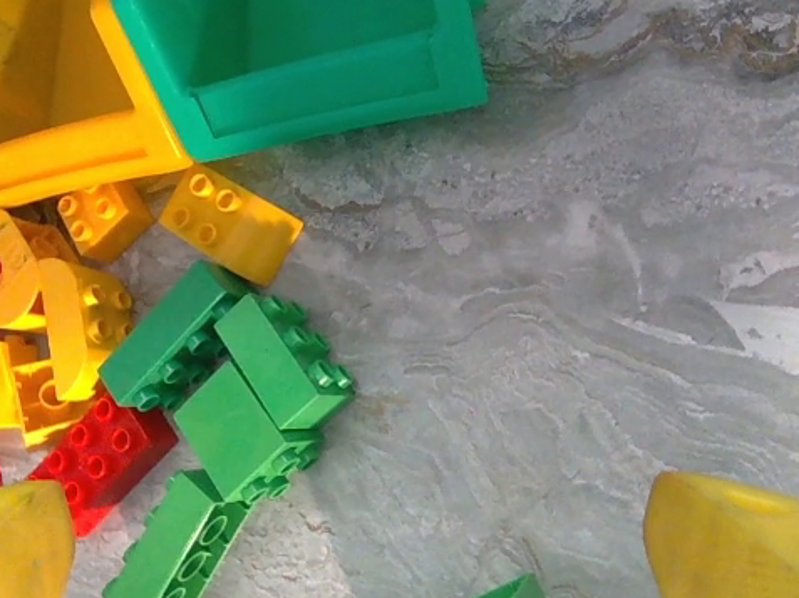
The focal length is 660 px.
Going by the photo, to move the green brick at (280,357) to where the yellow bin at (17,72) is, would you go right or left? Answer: left
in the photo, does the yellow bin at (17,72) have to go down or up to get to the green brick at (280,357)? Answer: down
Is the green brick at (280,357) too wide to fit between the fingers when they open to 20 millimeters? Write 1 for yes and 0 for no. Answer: 1
